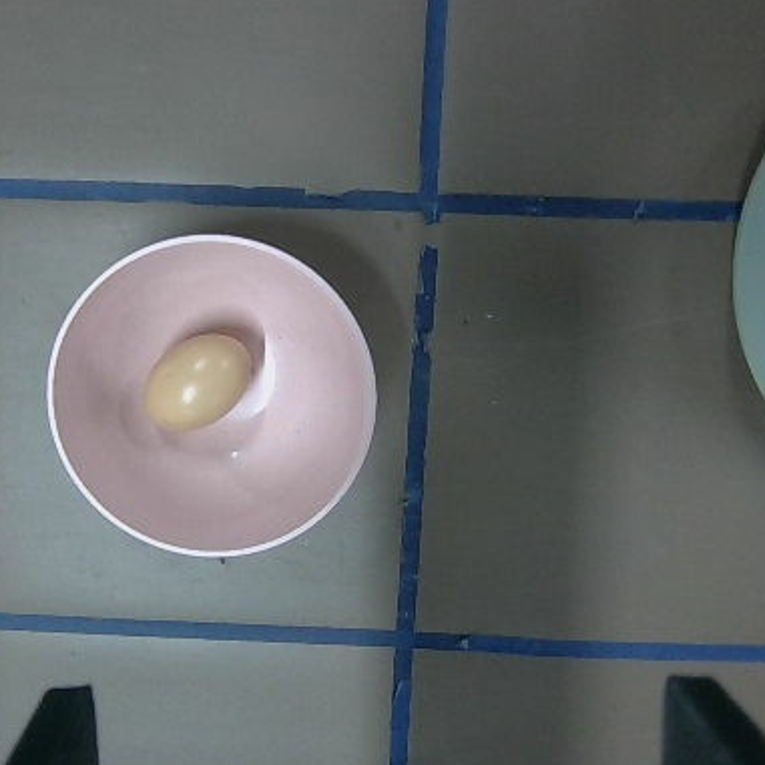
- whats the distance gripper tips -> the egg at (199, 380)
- Something like 304 millimetres.
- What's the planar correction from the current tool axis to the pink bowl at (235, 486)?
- It's 46 millimetres left and 34 millimetres down.
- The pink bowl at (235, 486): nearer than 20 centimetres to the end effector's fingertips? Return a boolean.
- false
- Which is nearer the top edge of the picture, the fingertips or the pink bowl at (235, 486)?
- The pink bowl at (235, 486) is nearer the top of the picture than the fingertips.
